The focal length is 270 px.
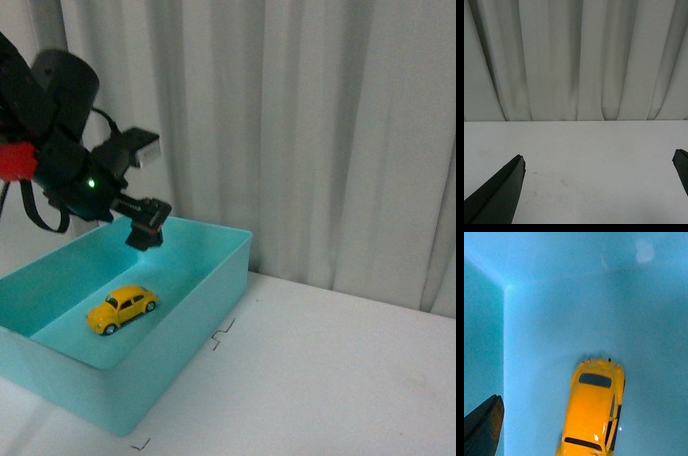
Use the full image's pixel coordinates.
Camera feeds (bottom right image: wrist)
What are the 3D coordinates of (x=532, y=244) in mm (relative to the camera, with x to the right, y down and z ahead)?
(-35, -81, 221)

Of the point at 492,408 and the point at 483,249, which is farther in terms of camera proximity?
the point at 483,249

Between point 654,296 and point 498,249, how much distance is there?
142 mm

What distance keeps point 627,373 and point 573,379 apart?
5.3 cm

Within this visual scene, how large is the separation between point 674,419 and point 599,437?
0.233 ft

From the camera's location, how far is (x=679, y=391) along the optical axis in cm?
23.0

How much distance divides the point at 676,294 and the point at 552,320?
0.390 feet

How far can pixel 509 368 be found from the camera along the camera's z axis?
26.5 centimetres

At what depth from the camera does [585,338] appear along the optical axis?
25.6 centimetres

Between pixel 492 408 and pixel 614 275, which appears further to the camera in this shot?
pixel 614 275

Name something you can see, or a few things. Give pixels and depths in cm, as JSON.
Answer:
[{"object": "toy", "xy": [591, 431], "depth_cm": 19.8}]

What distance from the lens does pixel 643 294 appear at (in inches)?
9.99

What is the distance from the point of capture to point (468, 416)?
8.5 centimetres

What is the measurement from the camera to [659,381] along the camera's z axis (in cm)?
23.5

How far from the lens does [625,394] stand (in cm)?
23.8

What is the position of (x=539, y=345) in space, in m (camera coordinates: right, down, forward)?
(-0.035, 0.001, 0.264)

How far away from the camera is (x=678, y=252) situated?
248 mm

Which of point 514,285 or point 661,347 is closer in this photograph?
point 661,347
